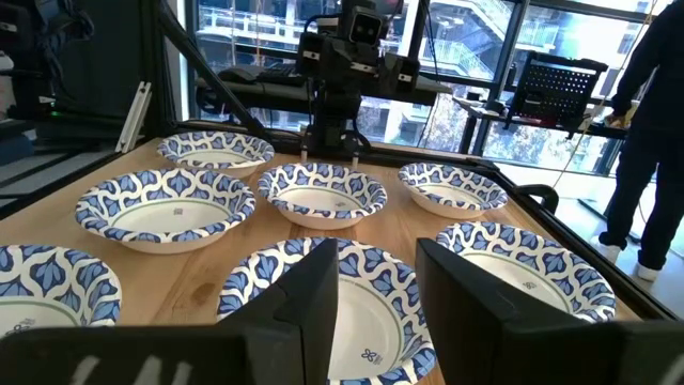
The range from the camera to the surface at (579,225) is 2.7 m.
The 3D distance between the surface at (593,197) and the surface at (469,113) comes to 1.9 m.
The surface at (593,197) lies at roughly 3.4 m from the camera.
From the camera, the surface at (469,113) is more distant than the surface at (22,328) by 2.3 m.
When the surface at (619,312) and the surface at (636,263) are compared by distance to the camera, the closer is the surface at (619,312).
From the viewpoint of this photo, the surface at (529,180) is 3.5 m away.
